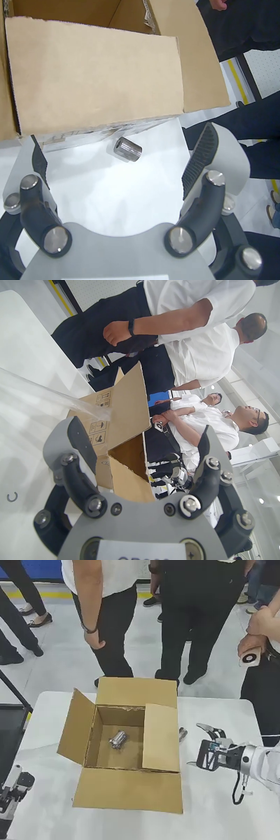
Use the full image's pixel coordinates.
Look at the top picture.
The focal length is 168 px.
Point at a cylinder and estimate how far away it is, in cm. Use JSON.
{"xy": [128, 150], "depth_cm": 33.9}
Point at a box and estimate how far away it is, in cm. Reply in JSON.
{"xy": [89, 74], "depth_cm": 18.9}
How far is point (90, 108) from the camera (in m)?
0.188
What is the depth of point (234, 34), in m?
0.664
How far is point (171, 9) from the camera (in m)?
0.312
